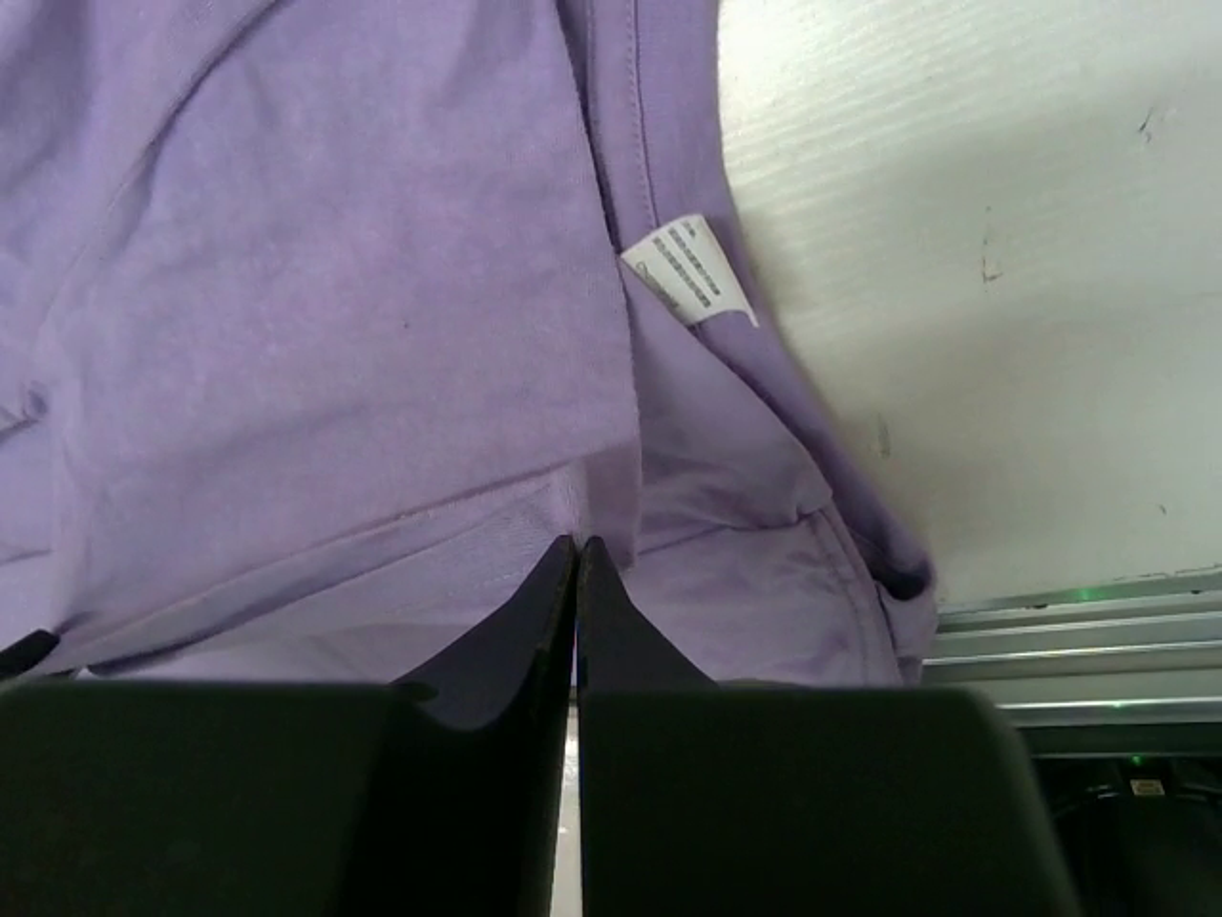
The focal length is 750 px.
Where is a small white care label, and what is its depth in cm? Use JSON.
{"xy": [680, 262], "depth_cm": 16.1}
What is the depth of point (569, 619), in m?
0.108
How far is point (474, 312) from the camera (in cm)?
18.2
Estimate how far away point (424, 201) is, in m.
0.171
